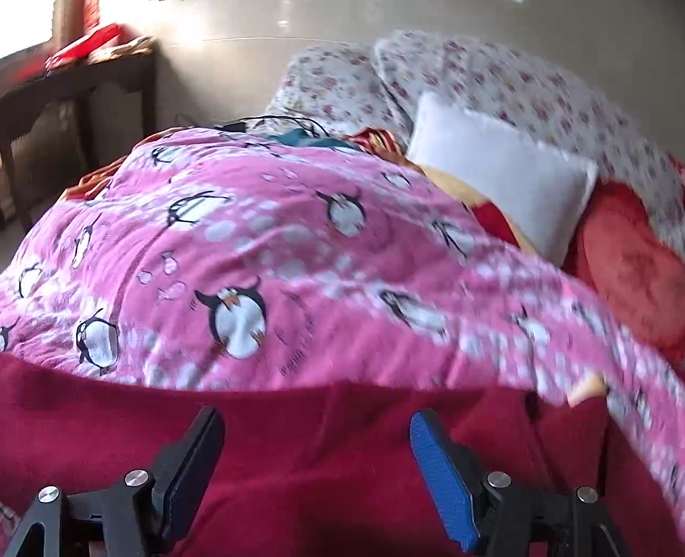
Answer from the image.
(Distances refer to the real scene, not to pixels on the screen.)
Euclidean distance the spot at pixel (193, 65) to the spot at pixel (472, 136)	1.270 meters
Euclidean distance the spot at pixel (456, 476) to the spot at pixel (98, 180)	0.610 meters
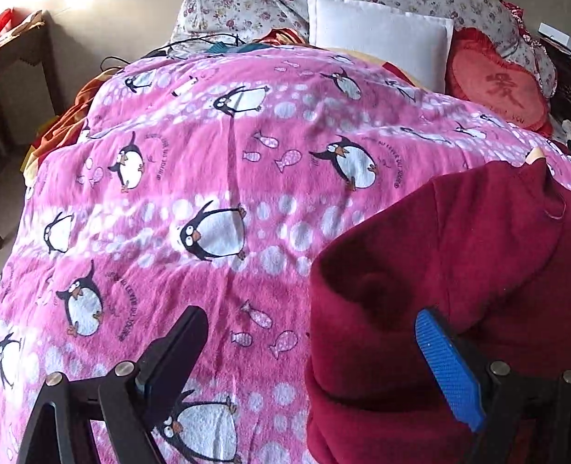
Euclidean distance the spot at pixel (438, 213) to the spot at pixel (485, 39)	0.843 meters
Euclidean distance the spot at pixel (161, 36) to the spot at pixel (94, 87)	0.689 meters
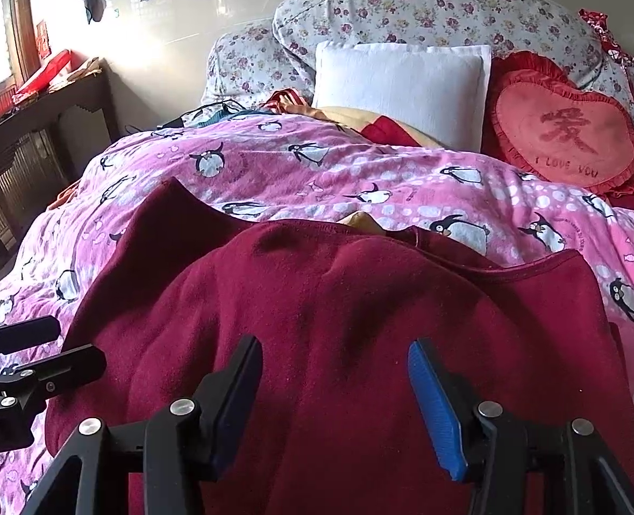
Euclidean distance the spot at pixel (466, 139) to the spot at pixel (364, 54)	0.293 meters
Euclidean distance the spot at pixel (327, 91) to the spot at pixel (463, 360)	0.673 meters
